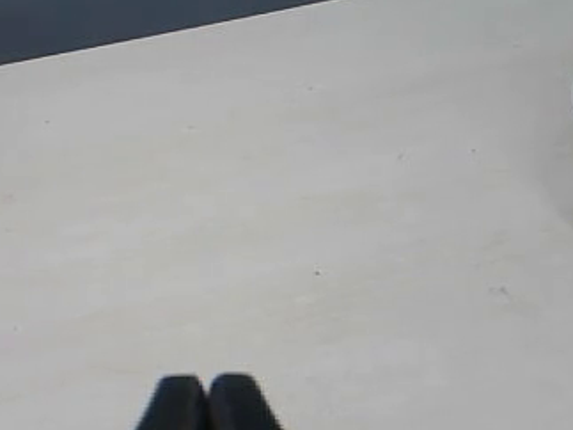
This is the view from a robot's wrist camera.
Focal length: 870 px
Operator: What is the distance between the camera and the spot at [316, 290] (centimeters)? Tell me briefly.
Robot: The estimated depth of the spot at [316, 290] from the camera is 42.6 cm.
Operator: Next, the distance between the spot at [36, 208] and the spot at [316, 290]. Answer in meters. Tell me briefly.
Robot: Straight-line distance, the spot at [36, 208] to the spot at [316, 290]: 0.182 m.
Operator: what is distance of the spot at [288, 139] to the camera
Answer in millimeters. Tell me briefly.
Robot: Relative to the camera, the spot at [288, 139] sits at a depth of 549 mm.
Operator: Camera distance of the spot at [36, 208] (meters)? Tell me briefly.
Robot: The depth of the spot at [36, 208] is 0.500 m.
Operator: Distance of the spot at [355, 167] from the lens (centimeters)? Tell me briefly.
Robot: Along the camera's viewing axis, the spot at [355, 167] is 51.5 cm out.
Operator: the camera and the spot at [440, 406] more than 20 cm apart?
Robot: yep
